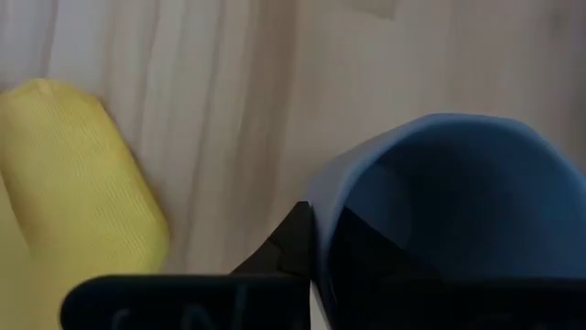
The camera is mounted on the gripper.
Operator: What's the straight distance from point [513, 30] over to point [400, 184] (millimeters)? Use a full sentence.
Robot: Point [513, 30] and point [400, 184] are 163 mm apart.
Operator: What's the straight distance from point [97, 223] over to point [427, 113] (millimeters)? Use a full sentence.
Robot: Point [97, 223] and point [427, 113] are 215 mm apart.
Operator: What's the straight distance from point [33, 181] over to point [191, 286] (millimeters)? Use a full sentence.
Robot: Point [33, 181] and point [191, 286] are 173 mm apart.
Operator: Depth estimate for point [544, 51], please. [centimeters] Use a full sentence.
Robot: The range from the camera to point [544, 51] is 22.3 cm.
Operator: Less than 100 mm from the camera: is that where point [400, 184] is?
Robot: no
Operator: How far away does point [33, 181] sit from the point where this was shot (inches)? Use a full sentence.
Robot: Relative to the camera, point [33, 181] sits at a depth of 6.0 in.
